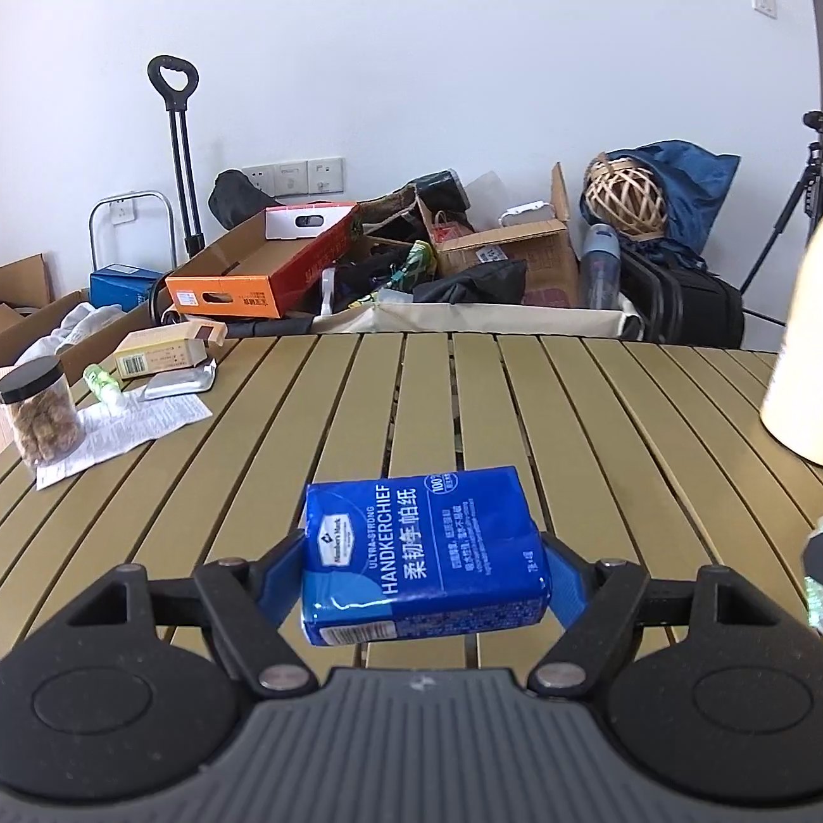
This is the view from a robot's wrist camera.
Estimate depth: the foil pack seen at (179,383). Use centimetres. Roughly 50.5 cm from the viewpoint.
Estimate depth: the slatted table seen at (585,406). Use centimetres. Roughly 46.5 cm from the viewpoint.
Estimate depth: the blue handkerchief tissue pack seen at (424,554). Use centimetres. Roughly 13.0 cm from the viewpoint.
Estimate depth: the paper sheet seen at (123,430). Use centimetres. Roughly 43.2 cm from the viewpoint.
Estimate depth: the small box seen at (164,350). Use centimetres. Roughly 53.7 cm from the viewpoint.
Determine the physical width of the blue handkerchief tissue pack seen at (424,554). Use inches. My estimate is 2.7 in.
